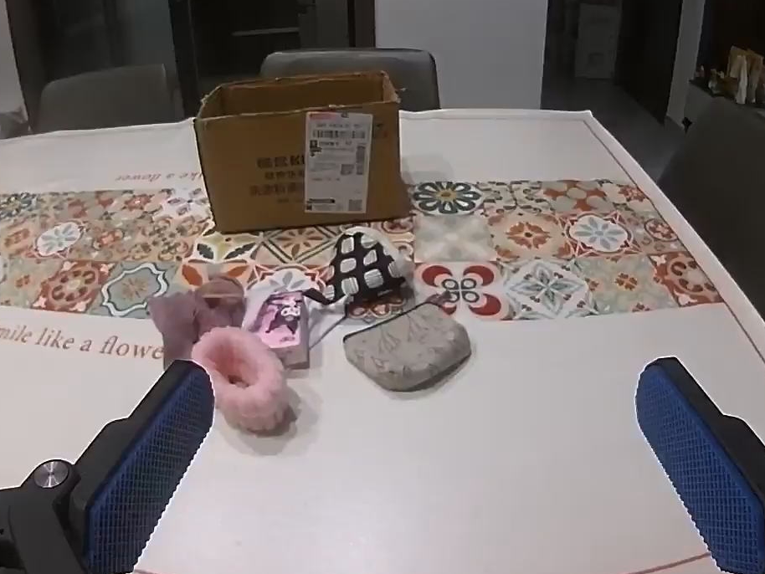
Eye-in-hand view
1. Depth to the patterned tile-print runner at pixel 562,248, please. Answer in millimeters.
574
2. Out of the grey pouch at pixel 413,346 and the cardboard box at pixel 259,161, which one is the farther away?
cardboard box
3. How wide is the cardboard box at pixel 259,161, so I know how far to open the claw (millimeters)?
228
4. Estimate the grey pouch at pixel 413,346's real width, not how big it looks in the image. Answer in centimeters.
9.3
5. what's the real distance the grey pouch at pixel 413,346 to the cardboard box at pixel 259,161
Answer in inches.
10.8
